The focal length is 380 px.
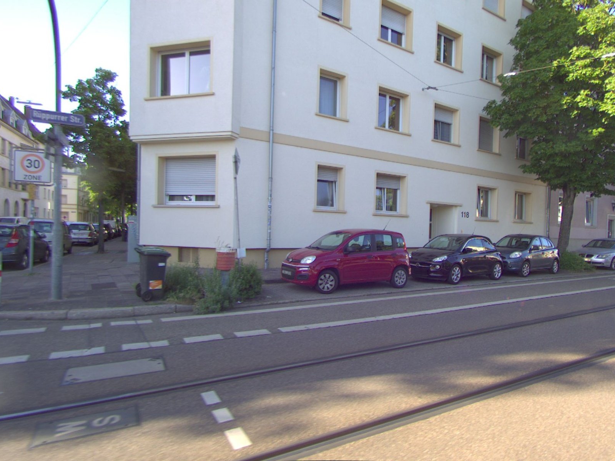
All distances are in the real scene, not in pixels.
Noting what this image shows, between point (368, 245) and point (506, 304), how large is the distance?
142 inches

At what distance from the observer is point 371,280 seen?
1098cm

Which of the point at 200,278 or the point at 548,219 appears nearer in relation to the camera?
the point at 200,278

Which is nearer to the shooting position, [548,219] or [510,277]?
[510,277]

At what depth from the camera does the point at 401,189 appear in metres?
15.1

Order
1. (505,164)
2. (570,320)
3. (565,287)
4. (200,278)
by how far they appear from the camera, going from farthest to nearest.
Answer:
(505,164) > (565,287) > (200,278) > (570,320)

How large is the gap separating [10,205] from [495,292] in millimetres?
54381

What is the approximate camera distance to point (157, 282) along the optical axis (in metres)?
7.32

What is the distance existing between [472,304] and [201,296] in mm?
5402

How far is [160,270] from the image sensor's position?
736cm

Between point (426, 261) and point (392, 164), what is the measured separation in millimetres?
4817

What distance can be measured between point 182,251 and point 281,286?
459cm

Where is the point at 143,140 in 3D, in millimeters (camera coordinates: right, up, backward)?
(-5219, 2756, -12484)

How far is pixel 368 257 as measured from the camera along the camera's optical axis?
31.7 ft

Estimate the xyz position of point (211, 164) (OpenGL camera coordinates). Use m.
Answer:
(-2.96, 1.99, -12.06)

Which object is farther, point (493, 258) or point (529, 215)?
point (529, 215)

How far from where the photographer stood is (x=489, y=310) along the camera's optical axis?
6939mm

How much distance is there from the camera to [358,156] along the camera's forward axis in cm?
1377

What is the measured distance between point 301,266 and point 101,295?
4.10 meters

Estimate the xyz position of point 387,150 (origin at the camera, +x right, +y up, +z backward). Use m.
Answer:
(3.10, 2.97, -14.45)

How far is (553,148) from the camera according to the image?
14.1 meters

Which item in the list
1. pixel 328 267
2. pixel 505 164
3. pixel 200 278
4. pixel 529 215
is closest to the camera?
pixel 200 278

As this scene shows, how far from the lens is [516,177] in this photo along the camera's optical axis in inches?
747
